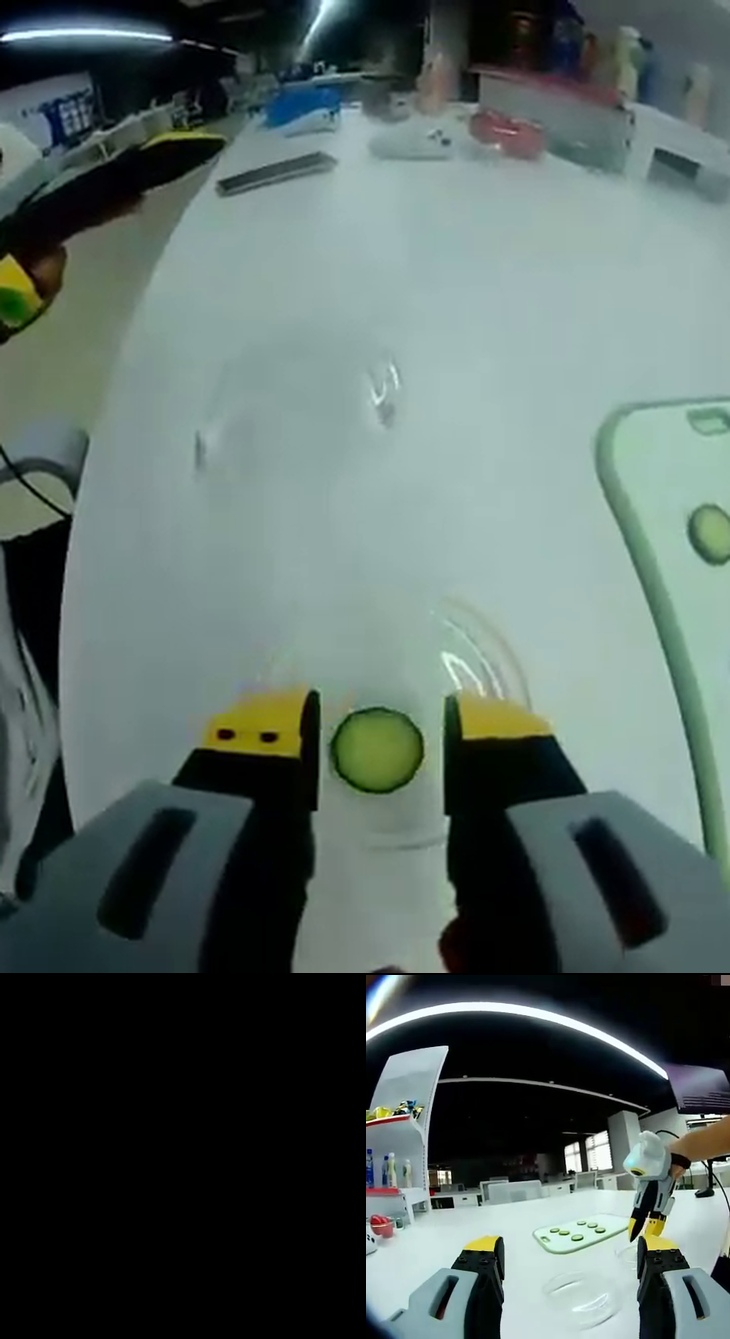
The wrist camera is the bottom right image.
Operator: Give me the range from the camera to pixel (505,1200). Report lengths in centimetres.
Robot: 117.7
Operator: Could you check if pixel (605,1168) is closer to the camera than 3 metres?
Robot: no
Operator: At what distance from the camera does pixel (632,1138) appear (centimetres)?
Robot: 424.7
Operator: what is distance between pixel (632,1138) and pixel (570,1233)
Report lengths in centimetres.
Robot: 460.2
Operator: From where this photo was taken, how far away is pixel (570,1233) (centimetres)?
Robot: 41.2
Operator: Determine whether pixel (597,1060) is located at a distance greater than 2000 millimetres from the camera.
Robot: yes
